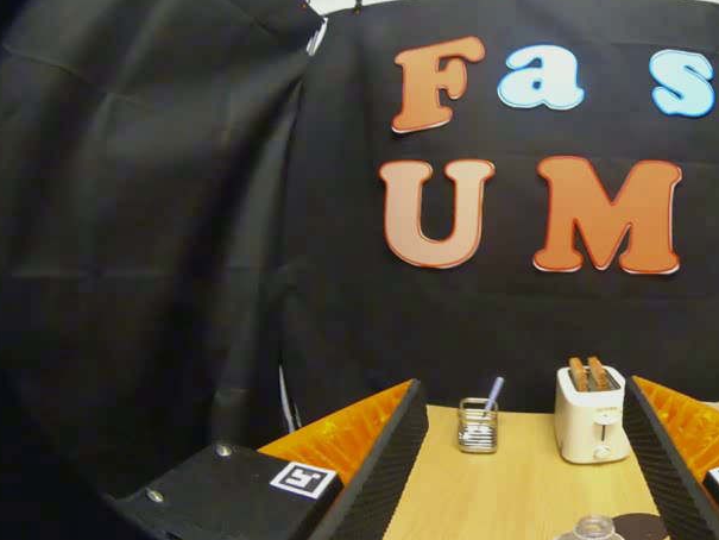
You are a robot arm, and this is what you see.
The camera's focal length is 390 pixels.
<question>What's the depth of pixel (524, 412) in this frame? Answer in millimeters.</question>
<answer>I'd say 865 mm.</answer>
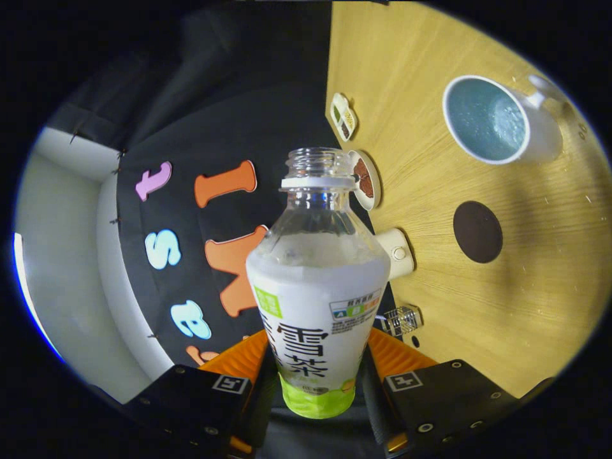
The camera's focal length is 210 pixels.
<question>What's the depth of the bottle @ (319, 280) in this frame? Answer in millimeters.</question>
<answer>I'd say 67 mm.</answer>
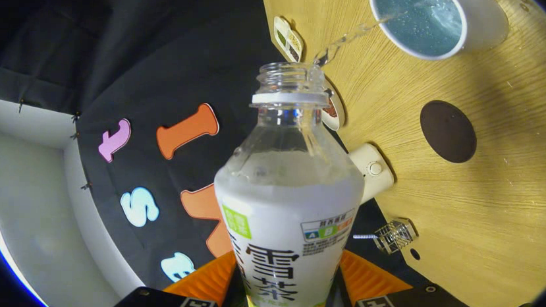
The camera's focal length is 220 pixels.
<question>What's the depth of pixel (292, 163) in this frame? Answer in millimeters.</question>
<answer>I'd say 76 mm.</answer>
